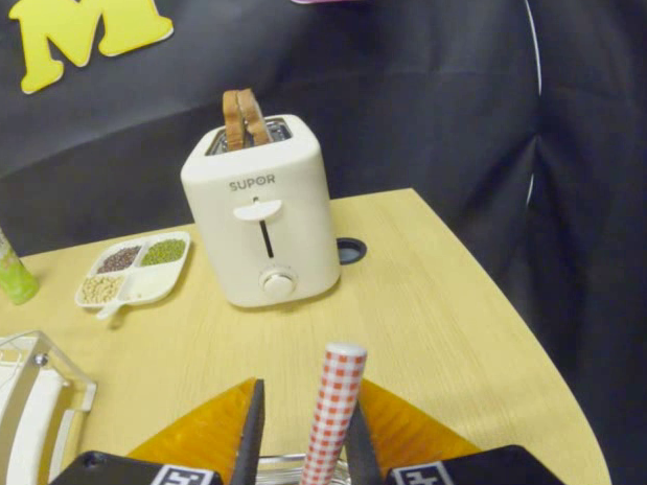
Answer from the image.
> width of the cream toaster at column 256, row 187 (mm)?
115 mm
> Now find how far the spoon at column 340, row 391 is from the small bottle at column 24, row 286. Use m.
0.549 m
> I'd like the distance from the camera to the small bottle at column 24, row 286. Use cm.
39.8 cm
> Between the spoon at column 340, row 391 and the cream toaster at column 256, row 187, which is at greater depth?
the cream toaster
